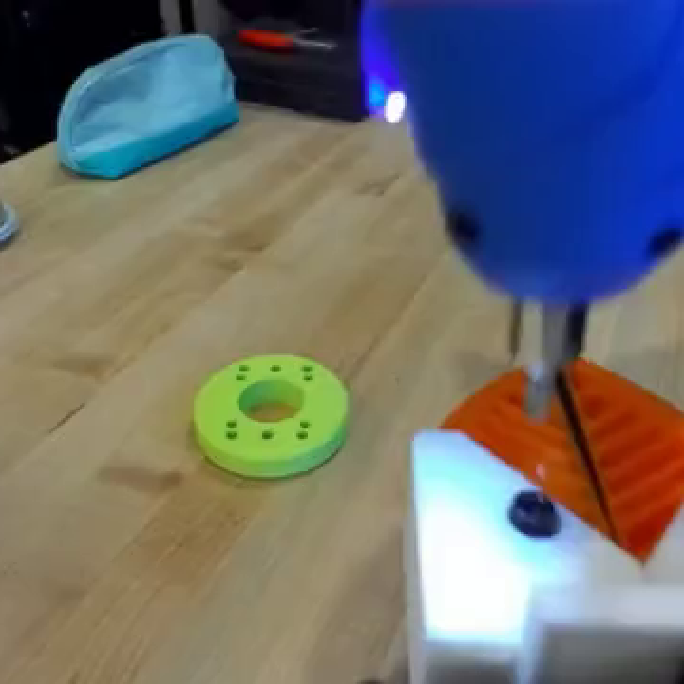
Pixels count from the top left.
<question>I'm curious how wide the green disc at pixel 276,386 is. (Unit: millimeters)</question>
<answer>85 mm</answer>
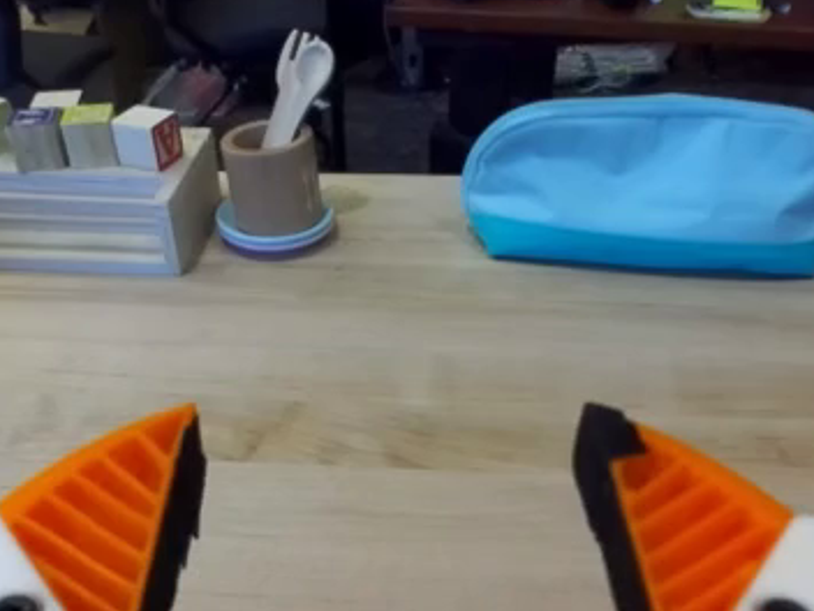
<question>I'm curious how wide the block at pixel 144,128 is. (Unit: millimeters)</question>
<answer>39 mm</answer>
